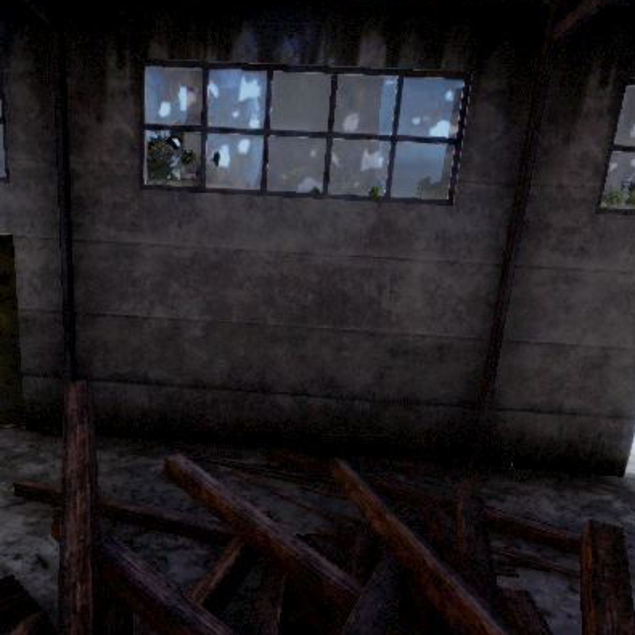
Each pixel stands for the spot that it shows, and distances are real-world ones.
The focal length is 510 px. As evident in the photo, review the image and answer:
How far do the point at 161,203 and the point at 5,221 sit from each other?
118 inches

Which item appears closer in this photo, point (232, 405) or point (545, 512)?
point (545, 512)

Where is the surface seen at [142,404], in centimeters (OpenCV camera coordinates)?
(-354, 175, 984)

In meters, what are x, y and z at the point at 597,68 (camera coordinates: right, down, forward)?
(4.42, -3.91, 9.63)

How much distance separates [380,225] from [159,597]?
24.9 ft

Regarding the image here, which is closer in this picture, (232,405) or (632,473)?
(232,405)

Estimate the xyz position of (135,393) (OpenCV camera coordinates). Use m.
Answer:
(-3.65, 1.52, 9.80)

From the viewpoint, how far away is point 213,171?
1188 inches

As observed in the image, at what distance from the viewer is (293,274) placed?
9729mm

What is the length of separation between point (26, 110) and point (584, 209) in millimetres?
9905

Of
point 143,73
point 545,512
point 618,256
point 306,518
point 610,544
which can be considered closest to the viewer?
point 610,544

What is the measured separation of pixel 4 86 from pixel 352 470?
8.86 m

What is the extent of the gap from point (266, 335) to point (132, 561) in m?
6.34

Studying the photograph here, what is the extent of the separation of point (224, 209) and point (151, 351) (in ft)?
9.81

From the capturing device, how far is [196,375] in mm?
9830

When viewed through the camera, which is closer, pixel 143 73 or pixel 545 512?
pixel 545 512

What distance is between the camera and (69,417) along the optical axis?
480 centimetres

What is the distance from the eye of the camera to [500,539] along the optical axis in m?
7.45

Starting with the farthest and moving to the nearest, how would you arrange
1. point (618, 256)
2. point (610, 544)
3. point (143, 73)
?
point (618, 256)
point (143, 73)
point (610, 544)

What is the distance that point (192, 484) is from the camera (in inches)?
212

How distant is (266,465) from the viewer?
30.3ft

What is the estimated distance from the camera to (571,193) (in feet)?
32.2

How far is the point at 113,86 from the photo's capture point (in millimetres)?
9218
